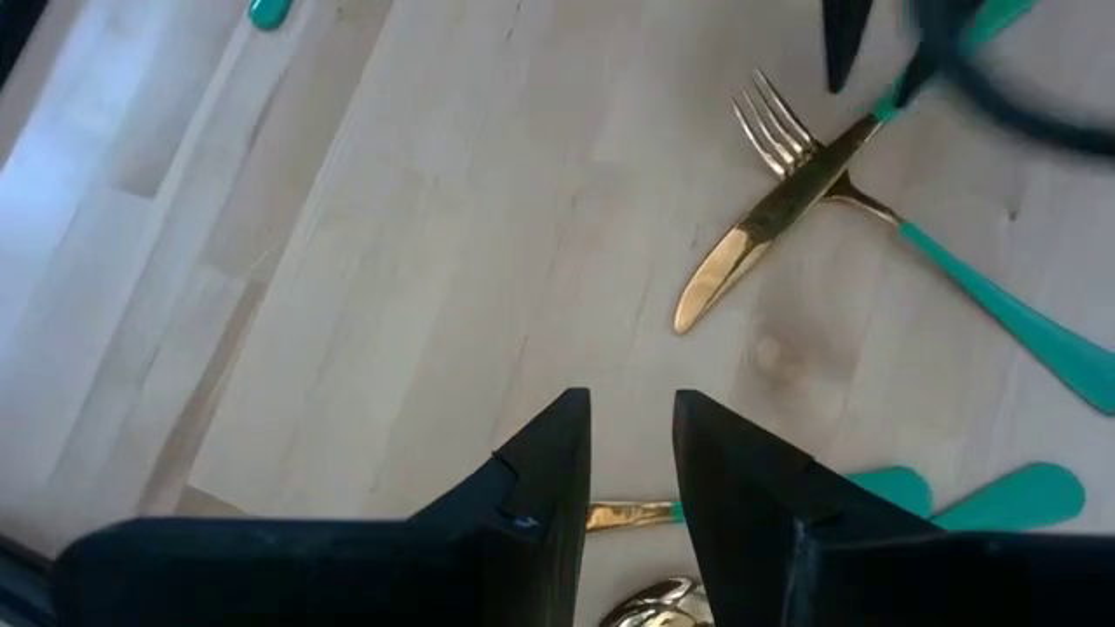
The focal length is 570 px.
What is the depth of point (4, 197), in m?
0.333
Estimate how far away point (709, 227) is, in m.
0.266
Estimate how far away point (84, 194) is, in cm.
32.4
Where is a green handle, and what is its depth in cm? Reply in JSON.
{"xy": [1077, 359], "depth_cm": 23.0}
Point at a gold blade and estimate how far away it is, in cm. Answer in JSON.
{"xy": [795, 194], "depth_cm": 25.8}
